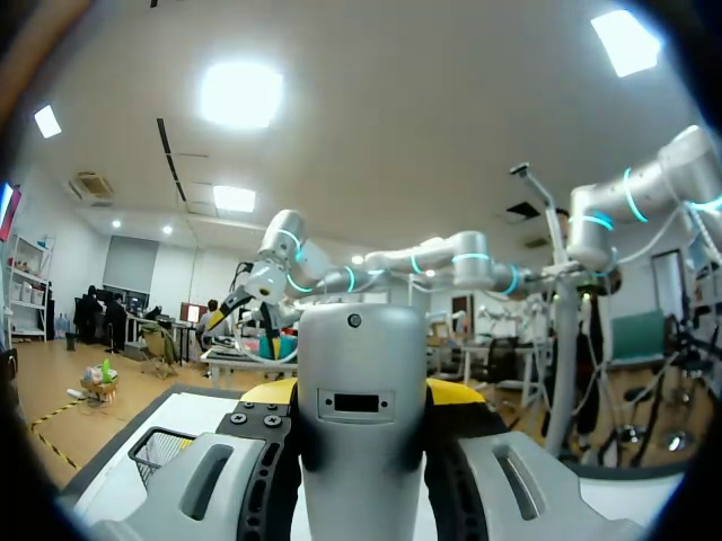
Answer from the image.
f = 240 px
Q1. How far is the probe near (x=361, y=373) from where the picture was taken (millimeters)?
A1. 74

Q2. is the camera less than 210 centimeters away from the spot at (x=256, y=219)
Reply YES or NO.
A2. NO

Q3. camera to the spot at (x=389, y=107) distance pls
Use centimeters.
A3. 155

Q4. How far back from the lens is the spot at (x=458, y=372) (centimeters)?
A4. 406

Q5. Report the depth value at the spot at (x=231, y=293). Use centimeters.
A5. 46

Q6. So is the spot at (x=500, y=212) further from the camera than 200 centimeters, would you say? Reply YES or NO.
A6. YES

